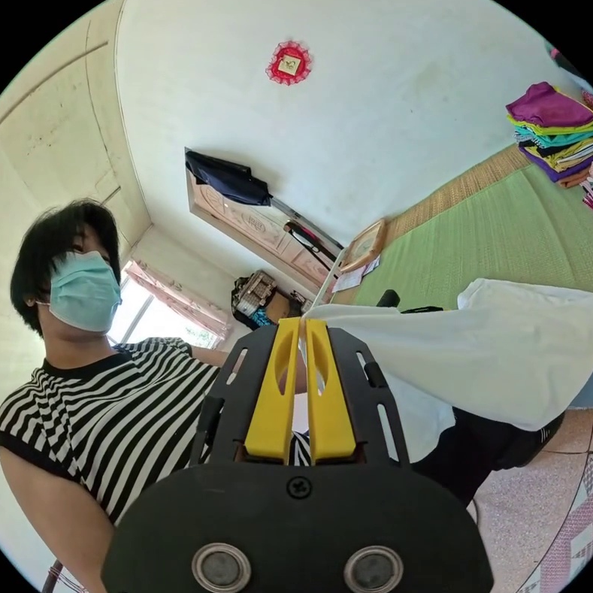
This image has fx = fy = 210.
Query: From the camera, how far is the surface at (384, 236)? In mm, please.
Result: 1405mm.
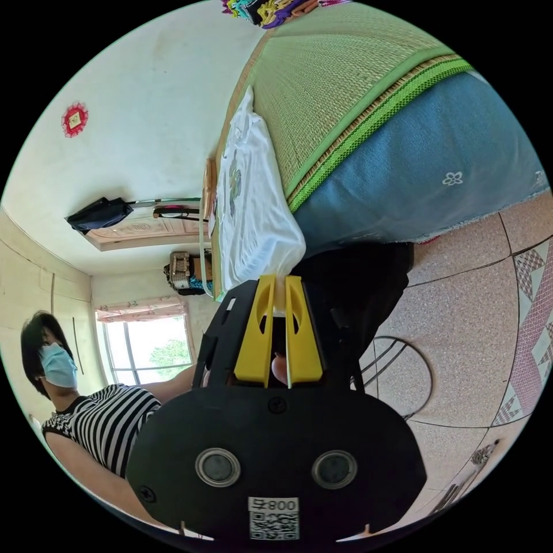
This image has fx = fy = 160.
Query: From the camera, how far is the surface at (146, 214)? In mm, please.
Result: 1496mm.
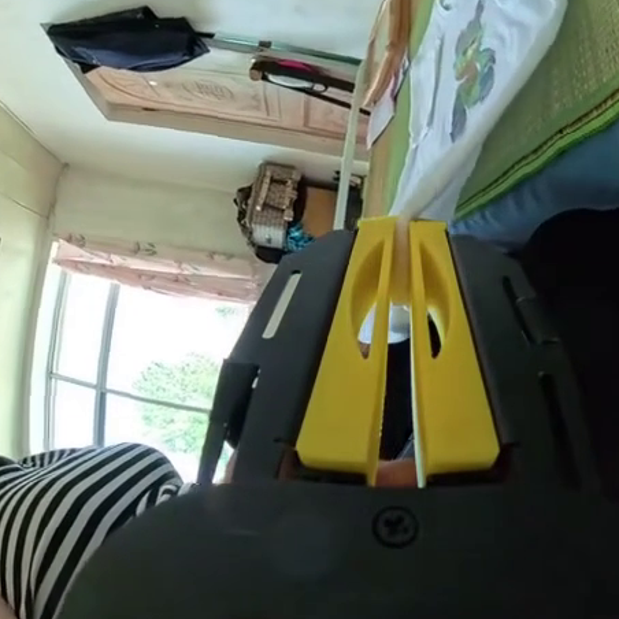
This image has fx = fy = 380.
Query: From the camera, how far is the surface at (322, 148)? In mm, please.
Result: 2869mm.
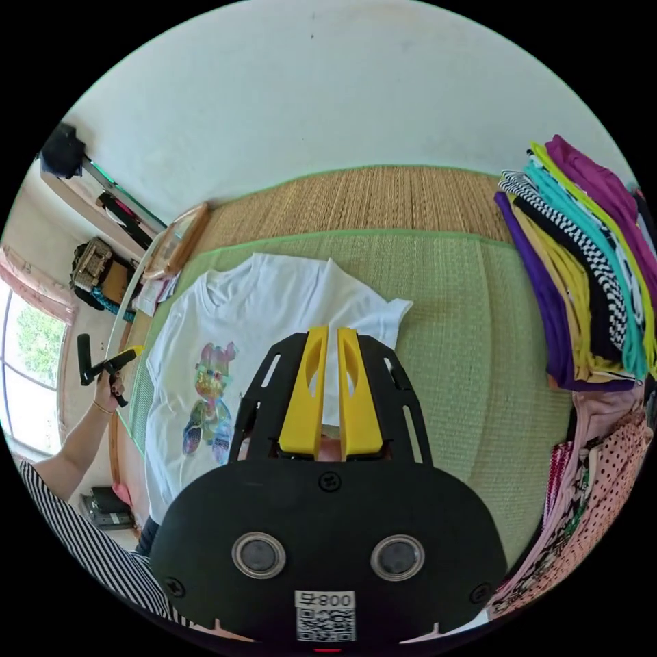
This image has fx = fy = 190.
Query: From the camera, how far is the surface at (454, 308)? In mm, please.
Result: 252mm.
